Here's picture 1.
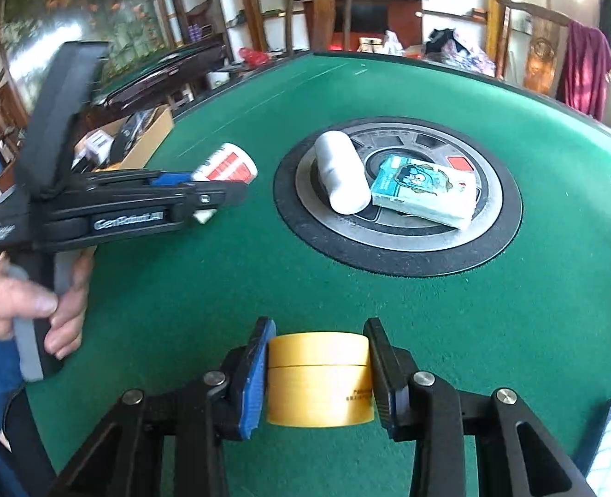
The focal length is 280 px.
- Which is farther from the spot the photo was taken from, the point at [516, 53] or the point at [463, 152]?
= point at [516, 53]
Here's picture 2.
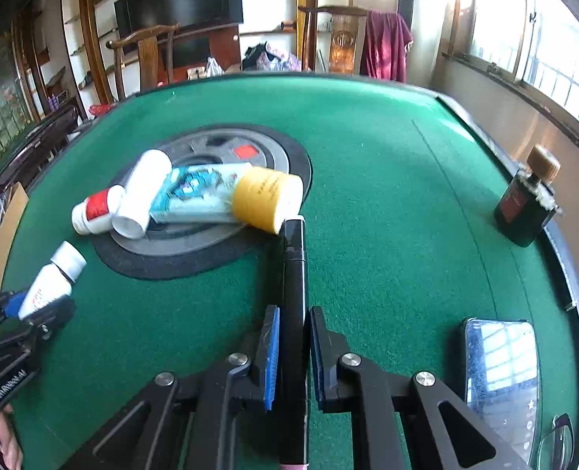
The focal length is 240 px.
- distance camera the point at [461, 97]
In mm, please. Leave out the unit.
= 1100
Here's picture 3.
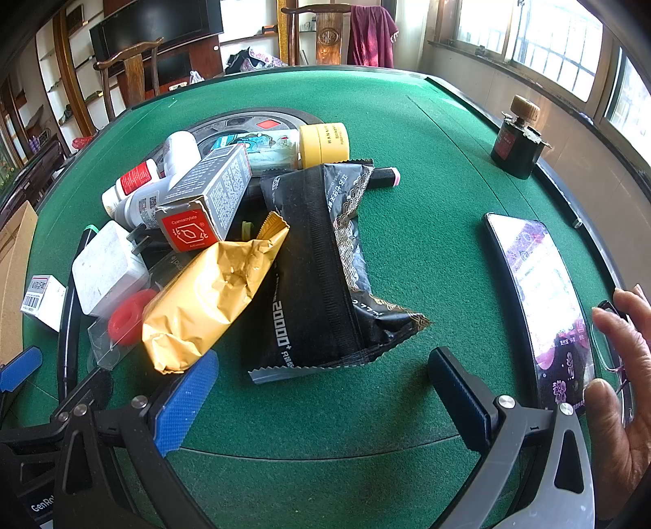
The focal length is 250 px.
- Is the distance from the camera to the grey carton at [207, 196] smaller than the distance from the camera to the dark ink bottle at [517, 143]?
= yes
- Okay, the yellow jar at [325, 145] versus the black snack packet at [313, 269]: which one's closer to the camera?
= black snack packet
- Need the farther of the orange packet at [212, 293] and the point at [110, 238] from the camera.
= point at [110, 238]
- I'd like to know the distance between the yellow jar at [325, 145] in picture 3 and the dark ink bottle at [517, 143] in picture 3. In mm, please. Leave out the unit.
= 215
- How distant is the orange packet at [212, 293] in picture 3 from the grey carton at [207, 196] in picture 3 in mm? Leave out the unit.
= 42
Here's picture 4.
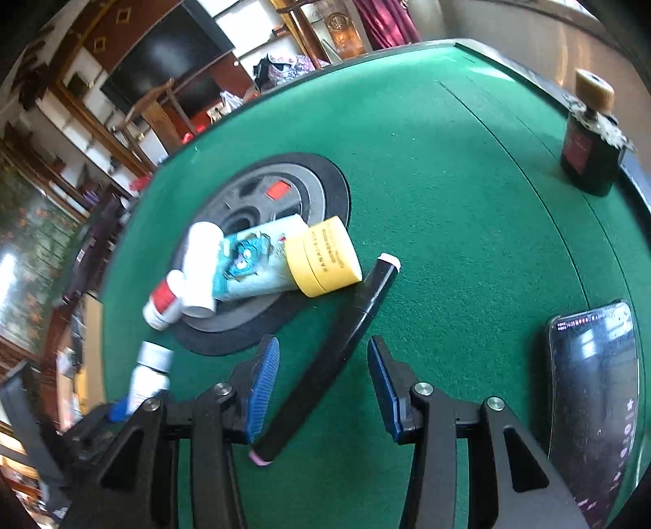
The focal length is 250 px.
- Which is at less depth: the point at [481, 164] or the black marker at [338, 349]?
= black marker at [338, 349]
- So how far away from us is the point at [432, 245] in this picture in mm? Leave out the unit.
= 139
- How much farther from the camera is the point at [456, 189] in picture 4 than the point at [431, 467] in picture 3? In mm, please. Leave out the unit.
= 65
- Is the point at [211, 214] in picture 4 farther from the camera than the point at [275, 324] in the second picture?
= yes
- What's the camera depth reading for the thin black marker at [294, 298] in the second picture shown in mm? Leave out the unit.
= 122
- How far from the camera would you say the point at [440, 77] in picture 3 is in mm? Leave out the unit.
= 1169
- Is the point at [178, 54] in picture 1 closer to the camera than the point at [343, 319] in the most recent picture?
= no
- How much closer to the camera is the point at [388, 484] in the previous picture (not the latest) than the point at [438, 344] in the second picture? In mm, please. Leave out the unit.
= 37
